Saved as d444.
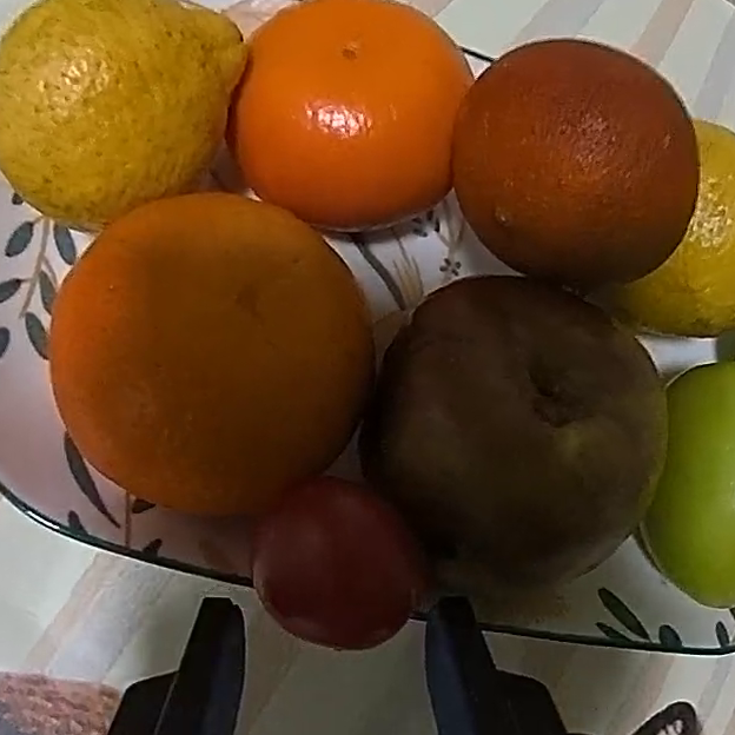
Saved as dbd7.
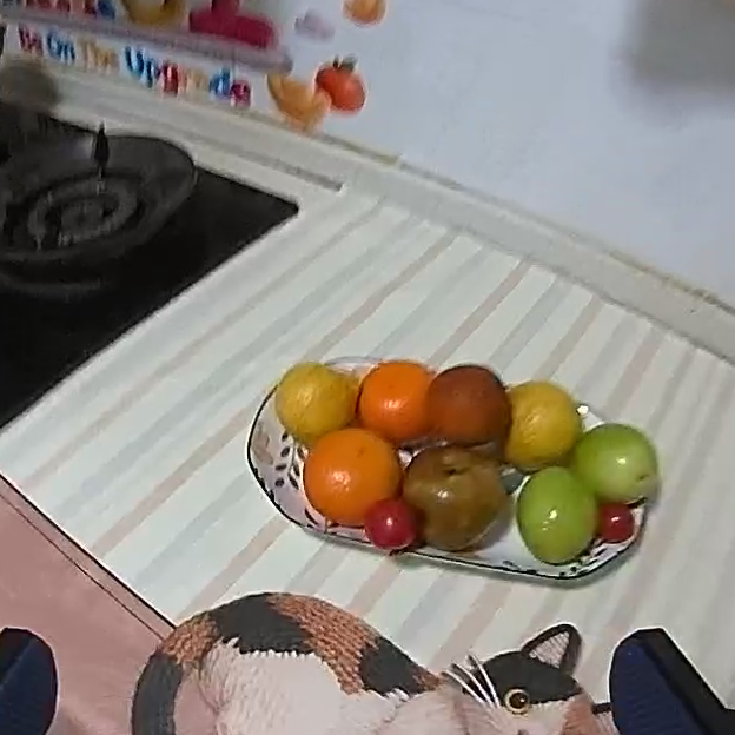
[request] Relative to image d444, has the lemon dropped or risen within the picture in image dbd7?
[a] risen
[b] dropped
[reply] b
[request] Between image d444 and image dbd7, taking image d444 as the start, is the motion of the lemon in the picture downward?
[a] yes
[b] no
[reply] a
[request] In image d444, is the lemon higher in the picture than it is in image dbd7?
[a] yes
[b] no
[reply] a
